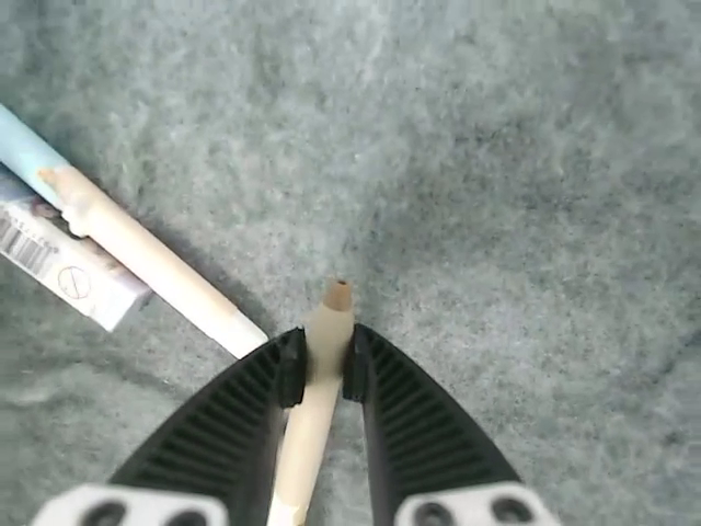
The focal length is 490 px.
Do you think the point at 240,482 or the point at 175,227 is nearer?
the point at 240,482

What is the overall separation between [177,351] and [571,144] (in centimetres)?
13.7

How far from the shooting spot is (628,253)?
14.5cm

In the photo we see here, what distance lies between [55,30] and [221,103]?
0.053 meters

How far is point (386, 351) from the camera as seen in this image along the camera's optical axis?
0.400 feet

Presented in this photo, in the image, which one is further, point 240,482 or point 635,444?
point 635,444

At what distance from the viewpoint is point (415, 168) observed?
14.4cm

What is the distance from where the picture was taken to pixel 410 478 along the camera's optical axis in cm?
8.5

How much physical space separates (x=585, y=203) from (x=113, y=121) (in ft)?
0.461

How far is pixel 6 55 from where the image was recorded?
145mm

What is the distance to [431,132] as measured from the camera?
0.463 ft

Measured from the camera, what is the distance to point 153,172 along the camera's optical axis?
0.150m

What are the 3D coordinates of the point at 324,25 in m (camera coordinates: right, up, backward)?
(-0.010, 0.066, -0.137)

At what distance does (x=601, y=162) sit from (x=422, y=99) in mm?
54

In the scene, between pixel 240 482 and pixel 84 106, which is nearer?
pixel 240 482

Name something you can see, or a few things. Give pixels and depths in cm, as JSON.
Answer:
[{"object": "loose beige pen", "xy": [154, 258], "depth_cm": 14.7}]

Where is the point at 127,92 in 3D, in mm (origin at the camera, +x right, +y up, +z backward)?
(-68, 50, -145)

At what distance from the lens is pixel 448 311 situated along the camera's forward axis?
0.502 feet
